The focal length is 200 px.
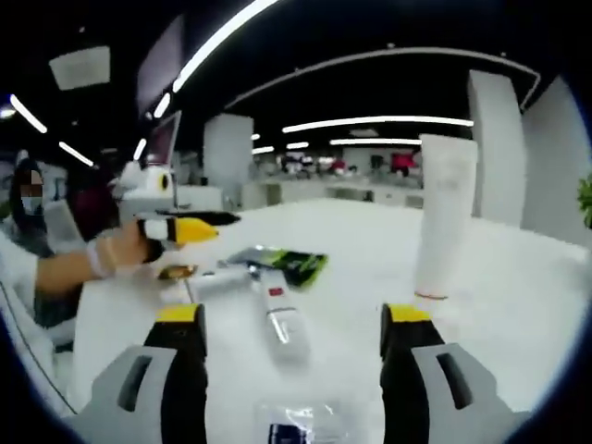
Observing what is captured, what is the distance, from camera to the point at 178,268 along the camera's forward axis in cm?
27.1

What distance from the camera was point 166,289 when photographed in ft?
0.702

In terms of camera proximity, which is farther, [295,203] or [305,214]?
[295,203]

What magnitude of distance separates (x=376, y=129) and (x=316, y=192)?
3.011 meters

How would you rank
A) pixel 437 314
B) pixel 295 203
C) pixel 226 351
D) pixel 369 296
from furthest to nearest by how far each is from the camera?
pixel 295 203, pixel 369 296, pixel 437 314, pixel 226 351

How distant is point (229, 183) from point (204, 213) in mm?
4571

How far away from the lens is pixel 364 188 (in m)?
2.516

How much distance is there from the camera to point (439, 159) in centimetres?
14.3

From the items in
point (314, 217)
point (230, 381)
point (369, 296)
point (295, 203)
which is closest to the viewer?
point (230, 381)

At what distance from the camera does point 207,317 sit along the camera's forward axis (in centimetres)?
17.5

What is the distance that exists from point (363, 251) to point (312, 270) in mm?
131

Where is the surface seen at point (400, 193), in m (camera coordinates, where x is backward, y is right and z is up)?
(-2.056, 1.251, 0.318)

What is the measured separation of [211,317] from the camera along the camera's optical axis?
0.176 m

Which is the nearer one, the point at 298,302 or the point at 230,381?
the point at 230,381

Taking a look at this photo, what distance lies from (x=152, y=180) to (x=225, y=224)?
0.469 feet

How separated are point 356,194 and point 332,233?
286.6 centimetres

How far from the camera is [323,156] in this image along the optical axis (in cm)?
494.1

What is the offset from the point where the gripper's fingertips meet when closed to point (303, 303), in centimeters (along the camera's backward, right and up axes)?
(-8.3, -0.1, -3.9)

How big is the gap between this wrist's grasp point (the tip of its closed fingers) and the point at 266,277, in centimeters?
9.8

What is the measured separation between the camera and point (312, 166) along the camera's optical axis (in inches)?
191.41

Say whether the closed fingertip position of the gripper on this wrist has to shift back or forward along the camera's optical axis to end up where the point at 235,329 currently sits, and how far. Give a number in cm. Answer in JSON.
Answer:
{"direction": "forward", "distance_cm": 3.6}

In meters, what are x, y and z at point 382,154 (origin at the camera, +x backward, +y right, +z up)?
(-4.518, 2.275, 1.728)

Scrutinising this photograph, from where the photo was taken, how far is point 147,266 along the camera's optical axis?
268 mm

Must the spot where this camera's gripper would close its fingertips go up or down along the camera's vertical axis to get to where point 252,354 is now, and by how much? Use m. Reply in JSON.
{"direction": "down", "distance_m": 0.057}

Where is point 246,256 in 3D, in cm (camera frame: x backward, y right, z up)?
(-33.0, -8.3, -6.2)

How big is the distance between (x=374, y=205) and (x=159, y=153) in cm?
103.9

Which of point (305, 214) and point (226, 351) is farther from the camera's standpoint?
point (305, 214)
